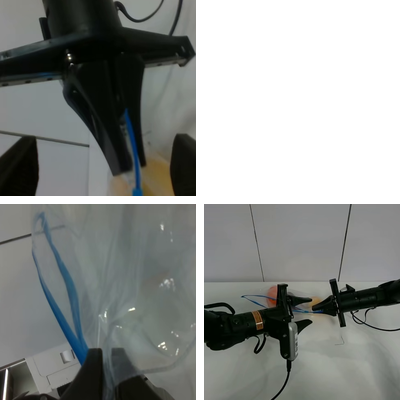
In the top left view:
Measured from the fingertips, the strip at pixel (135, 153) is 62 millimeters away.
